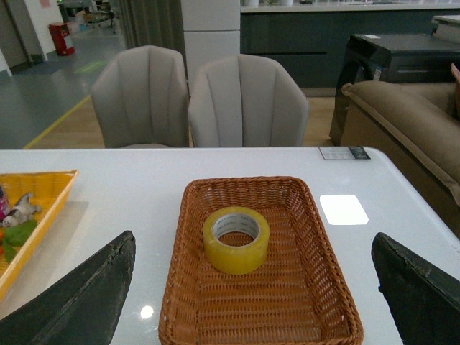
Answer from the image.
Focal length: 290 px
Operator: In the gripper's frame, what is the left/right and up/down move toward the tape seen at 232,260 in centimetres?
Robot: 0.5 cm left, then 26.6 cm down
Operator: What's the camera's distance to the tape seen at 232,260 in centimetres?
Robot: 44.3 cm
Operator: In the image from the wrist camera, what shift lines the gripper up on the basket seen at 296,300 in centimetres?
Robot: 9.2 cm right, then 30.9 cm down
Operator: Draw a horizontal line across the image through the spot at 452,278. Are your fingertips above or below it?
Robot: Above
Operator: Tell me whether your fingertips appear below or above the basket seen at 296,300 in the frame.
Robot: Above
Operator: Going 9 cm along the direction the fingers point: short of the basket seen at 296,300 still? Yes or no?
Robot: Yes
